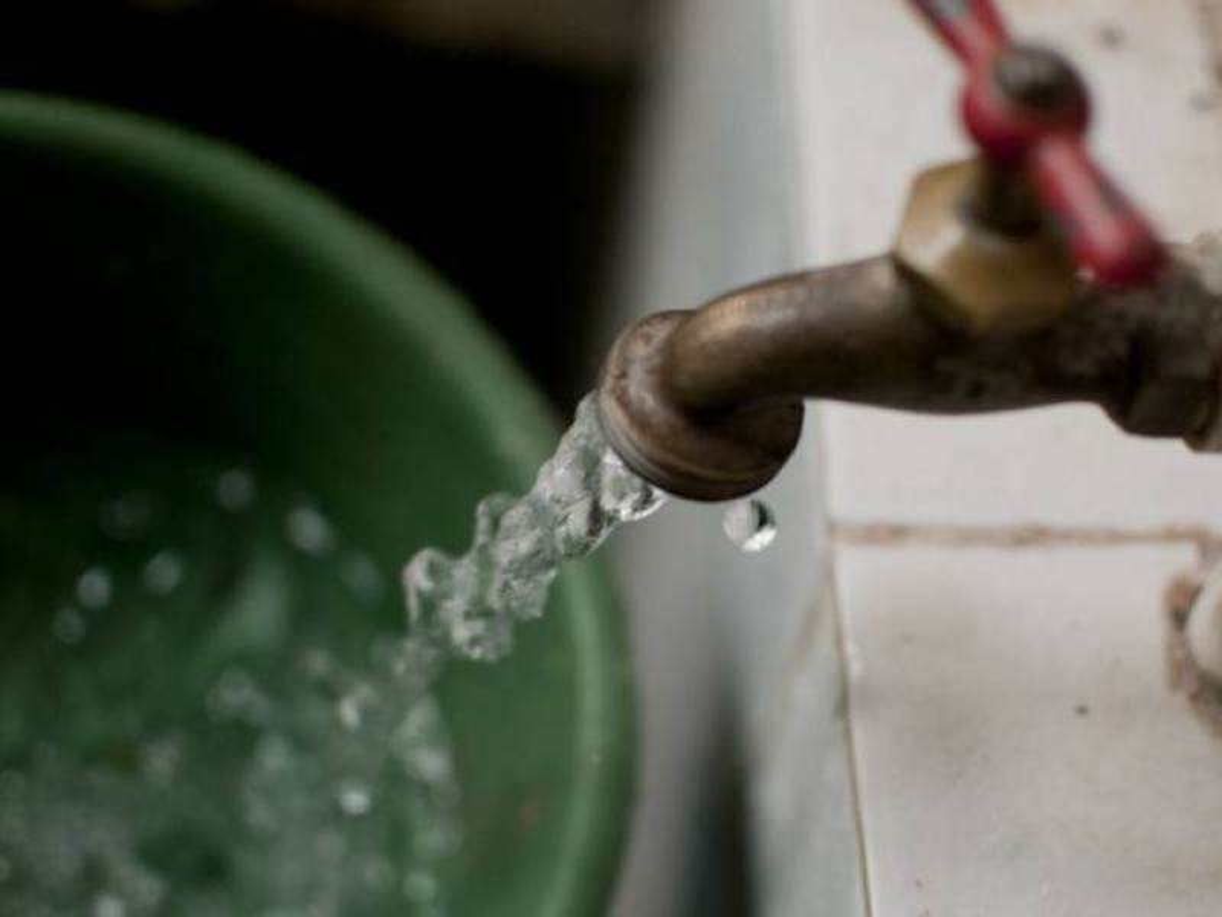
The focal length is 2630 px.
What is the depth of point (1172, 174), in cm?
52.9
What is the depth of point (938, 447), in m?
0.501
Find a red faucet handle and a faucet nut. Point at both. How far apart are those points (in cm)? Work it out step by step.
Red faucet handle: pixel (1057, 158), depth ≈ 33.7 cm
Faucet nut: pixel (979, 260), depth ≈ 36.9 cm
Gap across the image ≈ 1.2 cm
Depth gap = 36.9 − 33.7 = 3.2 cm
Straight-line distance = √(gap across the image² + depth gap²) = √(1.2² + 3.2²) = 3.4 cm
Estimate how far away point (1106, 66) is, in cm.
54.6
